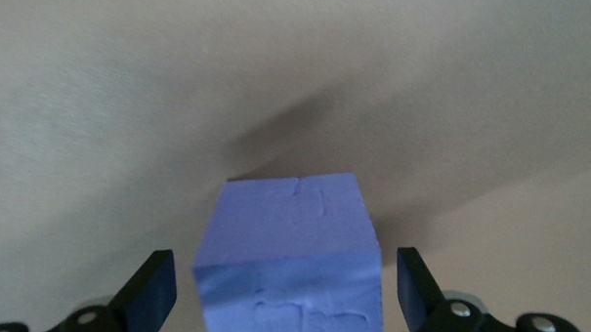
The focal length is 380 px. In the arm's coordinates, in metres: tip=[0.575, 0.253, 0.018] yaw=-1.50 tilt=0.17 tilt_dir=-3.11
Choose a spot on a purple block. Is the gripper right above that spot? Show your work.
Purple block: pixel (286, 269)
Spot straight below the gripper: (287, 253)
Offset right in the picture ≈ 0.003 m
Offset up in the picture ≈ 0.025 m (measured parallel to the ground, though from here the point appears below the landing spot)
Picture right, in the arm's axes = (cos(yaw), sin(yaw)) = (cos(-1.50), sin(-1.50)) = (0.071, -0.997)
Picture up, in the arm's axes = (-sin(yaw), cos(yaw)) = (0.997, 0.071)
Move = offset right · picture right + offset up · picture up = 0.003 · (0.071, -0.997) + 0.025 · (0.997, 0.071) = (0.025, -0.001) m
Target = tip + move = (0.575, 0.253) + (0.025, -0.001) = (0.600, 0.252) m
Length of the move = √(0.025² + (-0.001)²) = 0.025 m
Lined up (within 0.02 m)? 0.025 ≥ 0.02, so no
